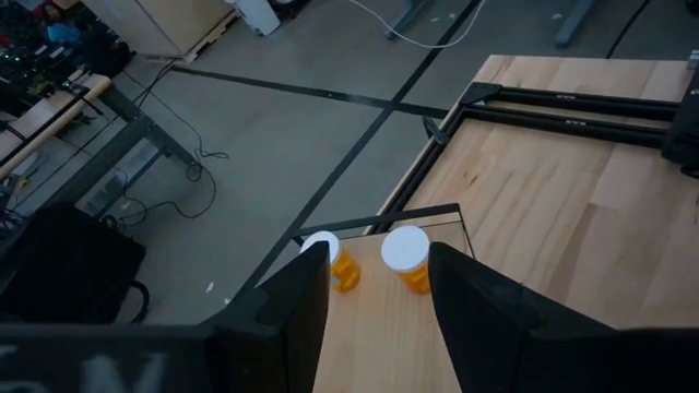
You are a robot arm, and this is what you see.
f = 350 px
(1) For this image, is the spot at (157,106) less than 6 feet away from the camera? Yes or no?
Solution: no
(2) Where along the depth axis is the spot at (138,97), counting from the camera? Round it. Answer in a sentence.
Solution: I'd estimate 13 feet.
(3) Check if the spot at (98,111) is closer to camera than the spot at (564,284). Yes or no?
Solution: no
